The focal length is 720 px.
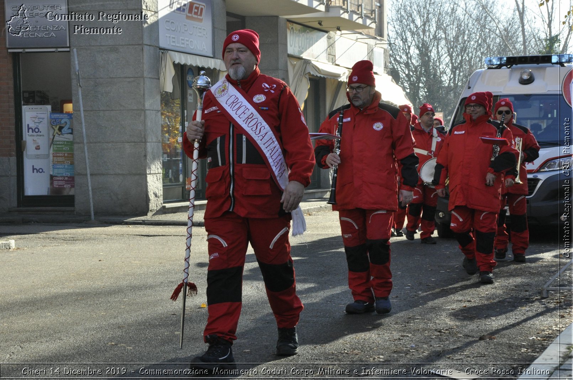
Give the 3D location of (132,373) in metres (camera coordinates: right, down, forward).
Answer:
(-0.91, 1.08, 4.26)

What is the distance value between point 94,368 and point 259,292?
264 centimetres

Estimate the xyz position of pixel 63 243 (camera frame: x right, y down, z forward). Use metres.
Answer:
(-3.28, 0.79, 10.64)

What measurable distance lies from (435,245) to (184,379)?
6.78 metres

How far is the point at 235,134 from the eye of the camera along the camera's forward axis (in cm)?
459

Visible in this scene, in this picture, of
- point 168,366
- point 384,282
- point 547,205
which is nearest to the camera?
point 168,366

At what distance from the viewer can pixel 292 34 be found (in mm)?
19578

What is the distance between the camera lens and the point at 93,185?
14.2m

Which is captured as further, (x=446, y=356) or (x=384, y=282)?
(x=384, y=282)

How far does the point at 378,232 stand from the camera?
19.3 ft

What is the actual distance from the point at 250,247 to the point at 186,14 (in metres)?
7.00

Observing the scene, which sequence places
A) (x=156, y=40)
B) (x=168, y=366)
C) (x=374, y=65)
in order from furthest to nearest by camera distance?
(x=374, y=65) > (x=156, y=40) > (x=168, y=366)

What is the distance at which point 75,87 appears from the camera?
14.2 metres

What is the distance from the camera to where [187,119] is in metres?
16.1

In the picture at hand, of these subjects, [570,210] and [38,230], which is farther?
[38,230]

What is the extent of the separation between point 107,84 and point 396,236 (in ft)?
21.1

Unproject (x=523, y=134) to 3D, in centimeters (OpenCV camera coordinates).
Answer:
(294, -69, 895)

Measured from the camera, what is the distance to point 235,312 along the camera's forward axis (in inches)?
173

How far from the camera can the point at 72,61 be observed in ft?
46.1

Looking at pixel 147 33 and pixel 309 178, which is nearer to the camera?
pixel 309 178

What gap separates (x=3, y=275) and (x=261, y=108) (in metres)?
4.59

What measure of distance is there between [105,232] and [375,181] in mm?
7224

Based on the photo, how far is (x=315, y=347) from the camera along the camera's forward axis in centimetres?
485
